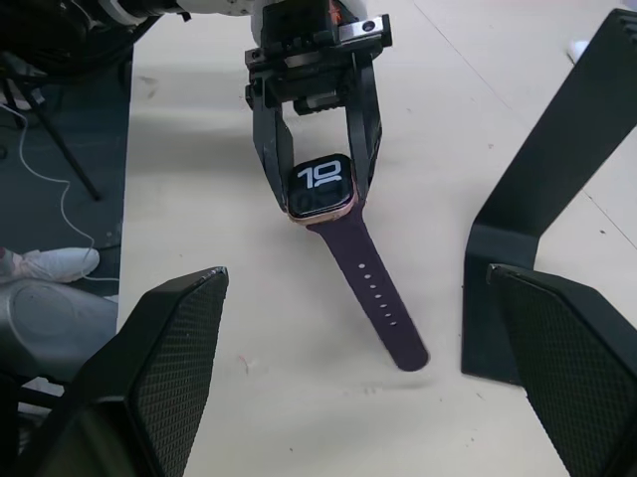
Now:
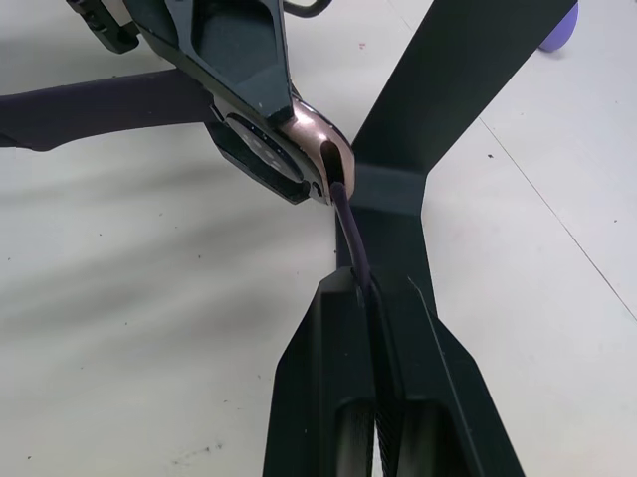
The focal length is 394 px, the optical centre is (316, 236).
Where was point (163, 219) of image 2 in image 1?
hidden
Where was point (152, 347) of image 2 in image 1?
[325, 331]
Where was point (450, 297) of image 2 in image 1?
hidden
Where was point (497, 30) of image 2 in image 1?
[587, 130]
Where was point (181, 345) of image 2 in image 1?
[344, 334]
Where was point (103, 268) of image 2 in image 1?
[297, 278]
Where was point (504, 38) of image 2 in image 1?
[593, 135]
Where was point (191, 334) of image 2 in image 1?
[351, 328]
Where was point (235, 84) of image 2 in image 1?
moved
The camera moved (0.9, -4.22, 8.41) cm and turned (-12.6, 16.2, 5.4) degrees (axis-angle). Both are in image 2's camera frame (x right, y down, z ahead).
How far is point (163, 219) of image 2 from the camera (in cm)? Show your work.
Match in image 1: hidden, so can't triangulate
Depth ≈ 20.8 cm
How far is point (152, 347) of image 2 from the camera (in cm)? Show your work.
Match in image 1: (325, 331)
Lens distortion: small
With the camera's turn undone = (325, 331) rotated by (12.6, -16.2, -5.4) degrees = (217, 248)
Parallax in y = 248 − 347 = -99 px
Pixels from centre = 248 − 236 = 12 px
Depth = (focal length × move down − pixels from centre × move ahead) / parallax = (394 × (-4.22) − 12 × 8.41) / (-99) = (-1662.68 − 100.92) / (-99) = -1763.6 / (-99) = 17.8 cm
